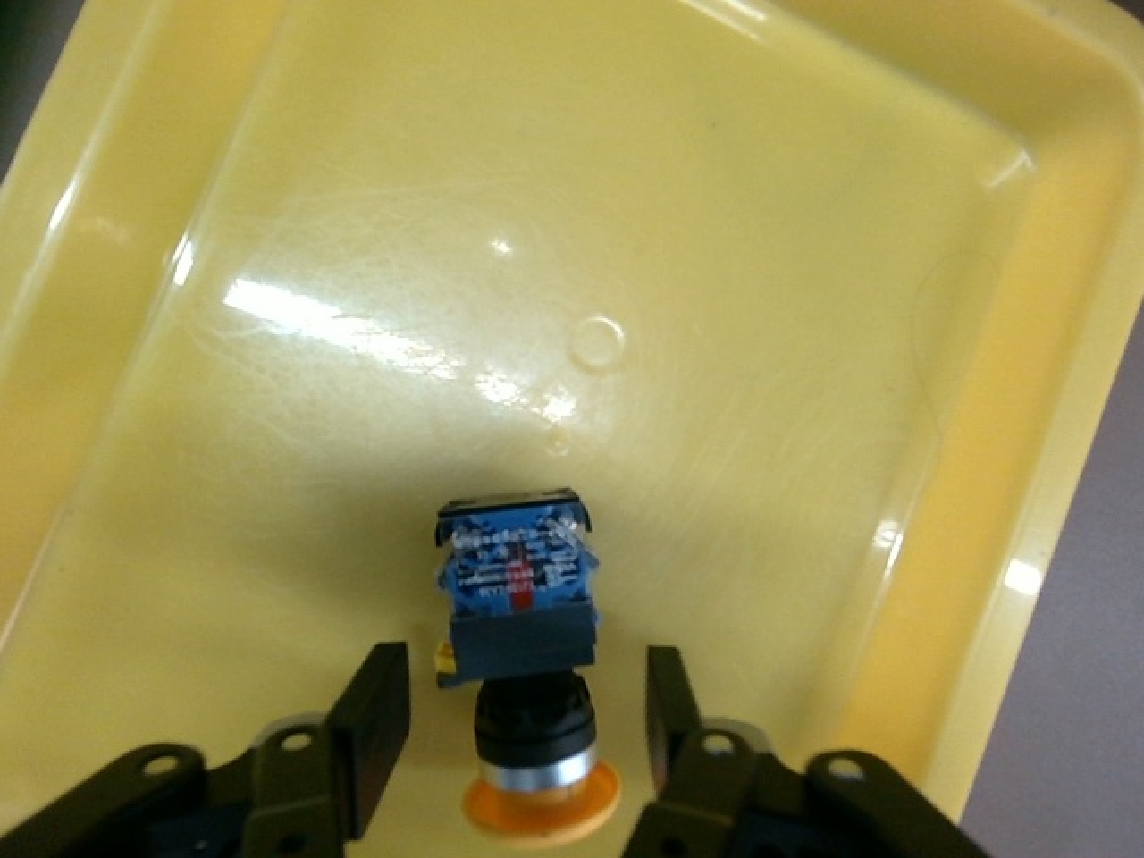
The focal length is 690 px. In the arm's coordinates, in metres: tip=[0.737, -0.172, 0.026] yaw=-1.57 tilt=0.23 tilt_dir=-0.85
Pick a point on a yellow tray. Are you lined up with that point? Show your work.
Yellow tray: pixel (769, 276)
Spot straight below the gripper: (530, 683)
Offset right in the picture ≈ 0.072 m
Offset up in the picture ≈ 0.104 m
Picture right, in the arm's axes = (cos(yaw), sin(yaw)) = (cos(-1.57), sin(-1.57)) = (0.001, -1.000)
Picture up, in the arm's axes = (-sin(yaw), cos(yaw)) = (1.000, 0.001)
Move = offset right × picture right + offset up × picture up = 0.072 × (0.001, -1.000) + 0.104 × (1.000, 0.001) = (0.104, -0.072) m
Goal = tip + move = (0.737, -0.172) + (0.104, -0.072) = (0.841, -0.244) m
Distance to move = √(0.104² + (-0.072)²) = 0.126 m
Lined up (within 0.02 m)? 0.126 ≥ 0.02, so no
